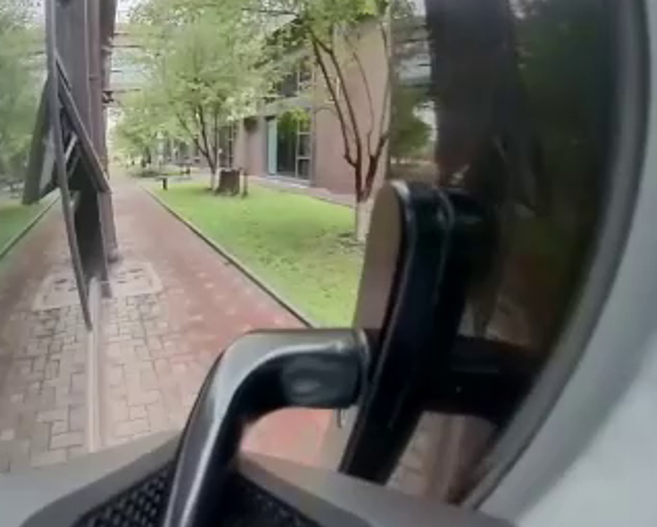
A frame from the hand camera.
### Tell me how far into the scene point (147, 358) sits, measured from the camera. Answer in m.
1.58 m.

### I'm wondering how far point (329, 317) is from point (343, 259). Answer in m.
1.32 m.

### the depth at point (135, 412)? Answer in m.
1.21 m.

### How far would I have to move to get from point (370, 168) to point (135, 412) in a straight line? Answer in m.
3.76 m.

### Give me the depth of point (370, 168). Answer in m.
4.08 m.

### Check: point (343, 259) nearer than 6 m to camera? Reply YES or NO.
YES.

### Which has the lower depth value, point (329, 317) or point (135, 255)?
Point (329, 317).

